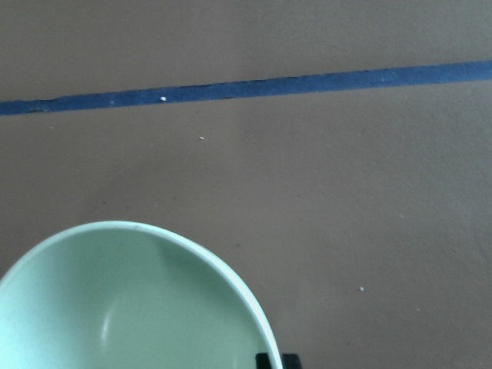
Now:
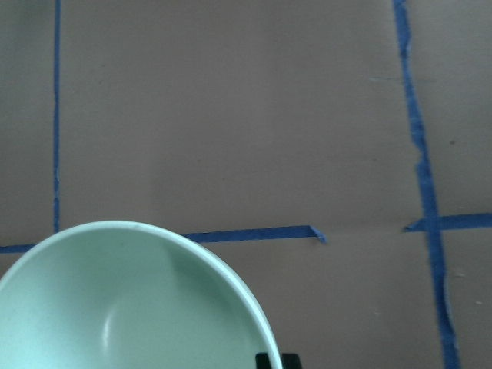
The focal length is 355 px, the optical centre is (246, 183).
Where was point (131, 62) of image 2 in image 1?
out of view
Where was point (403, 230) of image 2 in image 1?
out of view
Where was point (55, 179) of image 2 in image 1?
out of view
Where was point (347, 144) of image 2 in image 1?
out of view
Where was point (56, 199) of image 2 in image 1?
out of view
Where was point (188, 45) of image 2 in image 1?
out of view
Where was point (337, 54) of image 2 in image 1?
out of view
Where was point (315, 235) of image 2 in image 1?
out of view
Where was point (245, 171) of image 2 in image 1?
out of view
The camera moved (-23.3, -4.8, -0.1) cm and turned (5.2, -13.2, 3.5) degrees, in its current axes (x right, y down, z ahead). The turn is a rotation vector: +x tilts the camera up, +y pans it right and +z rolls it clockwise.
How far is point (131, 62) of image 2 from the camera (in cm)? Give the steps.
Match in image 1: out of view, so can't triangulate
Depth by eye: about 38.4 cm
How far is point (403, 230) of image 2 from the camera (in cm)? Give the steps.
Match in image 1: out of view, so can't triangulate
Depth by eye: about 26.7 cm
